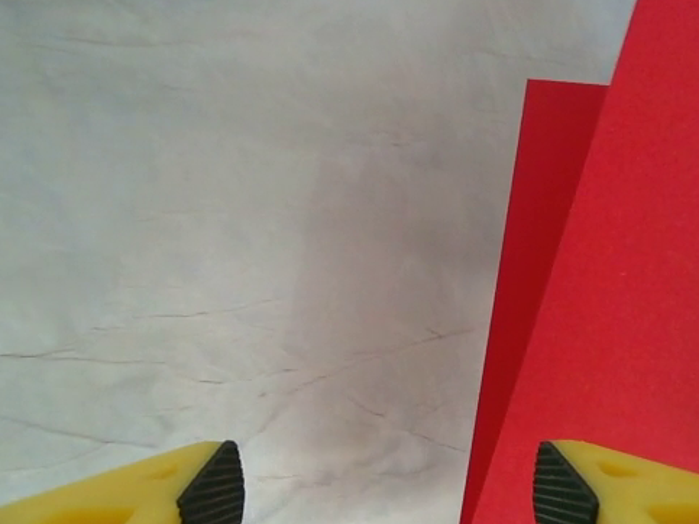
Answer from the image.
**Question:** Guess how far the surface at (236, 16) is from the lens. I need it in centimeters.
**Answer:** Depth: 20.3 centimeters.

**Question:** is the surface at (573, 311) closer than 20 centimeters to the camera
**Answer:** Yes.

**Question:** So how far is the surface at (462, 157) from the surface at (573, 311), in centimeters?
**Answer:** Looks like 12.4 centimeters.

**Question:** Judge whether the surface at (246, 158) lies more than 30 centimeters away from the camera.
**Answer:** No.

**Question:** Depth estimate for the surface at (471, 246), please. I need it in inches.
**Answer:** Roughly 9.6 inches from the viewpoint.

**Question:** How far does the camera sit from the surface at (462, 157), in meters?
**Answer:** 0.243 meters.

